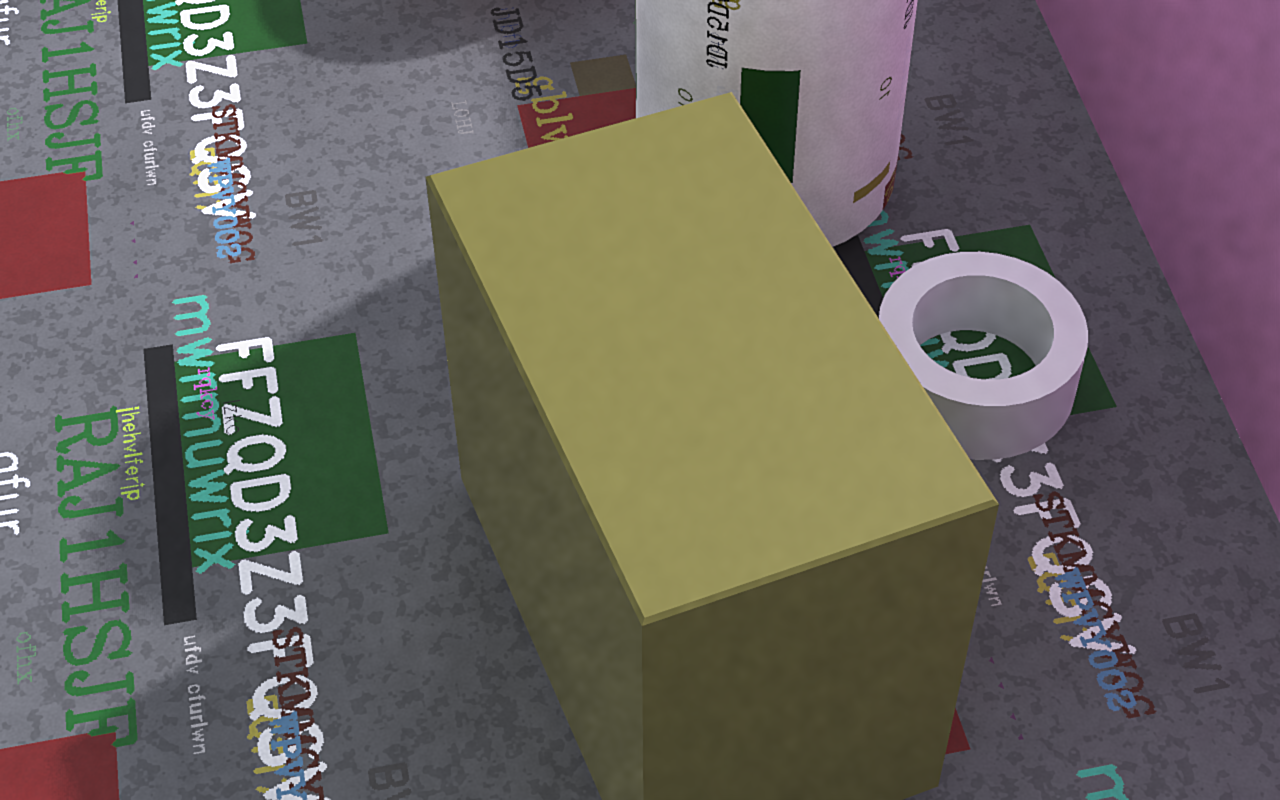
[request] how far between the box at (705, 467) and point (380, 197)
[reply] 203 millimetres.
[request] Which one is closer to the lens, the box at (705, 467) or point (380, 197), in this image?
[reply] The box at (705, 467).
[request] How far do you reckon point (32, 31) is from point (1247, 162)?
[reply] 325 millimetres.
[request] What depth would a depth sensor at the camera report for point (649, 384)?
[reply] 348 millimetres.
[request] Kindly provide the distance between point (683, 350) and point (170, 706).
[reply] 142 millimetres.
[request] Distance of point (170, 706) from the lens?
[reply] 417 millimetres.
